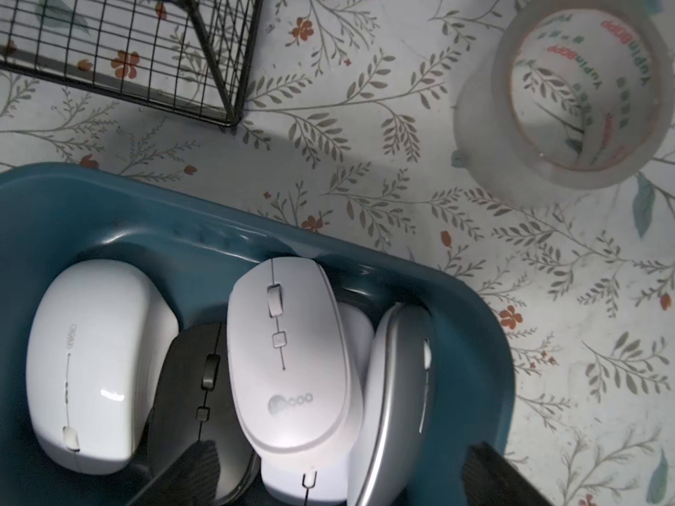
I'm curious how long the white mouse at <103, 332> is.
10.7 cm
How far is the grey mouse at <195, 414> from where the picture was taken?
16.4 cm
